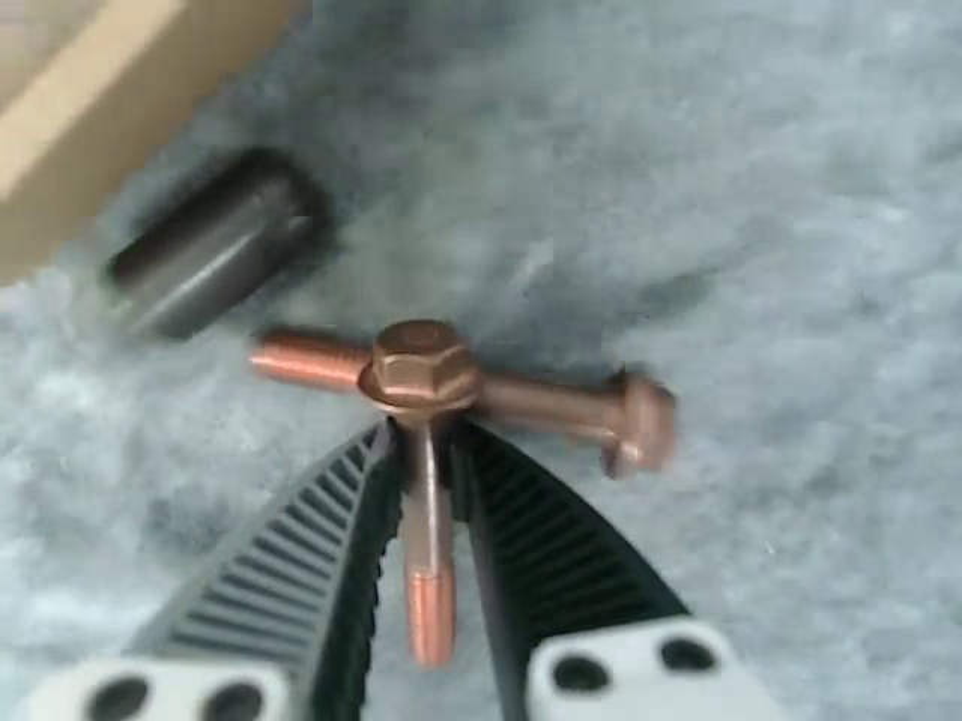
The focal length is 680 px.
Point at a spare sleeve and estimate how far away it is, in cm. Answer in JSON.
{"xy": [211, 263], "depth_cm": 10.6}
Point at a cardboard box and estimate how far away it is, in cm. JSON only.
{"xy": [107, 107], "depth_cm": 7.8}
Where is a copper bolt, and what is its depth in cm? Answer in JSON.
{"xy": [427, 505], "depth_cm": 12.0}
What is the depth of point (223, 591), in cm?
8.7
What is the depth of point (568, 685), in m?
0.075
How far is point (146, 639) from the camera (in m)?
0.080
